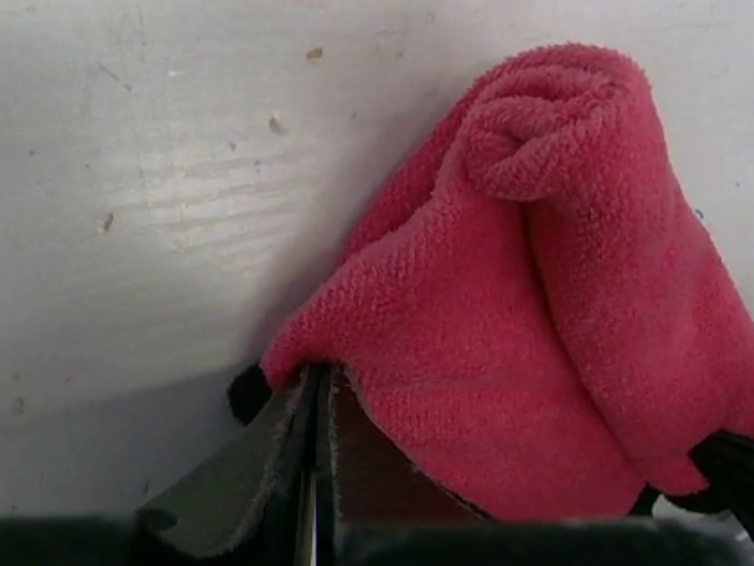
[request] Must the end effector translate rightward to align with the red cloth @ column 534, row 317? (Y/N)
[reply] Y.
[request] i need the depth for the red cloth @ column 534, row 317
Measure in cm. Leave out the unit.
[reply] 15.6
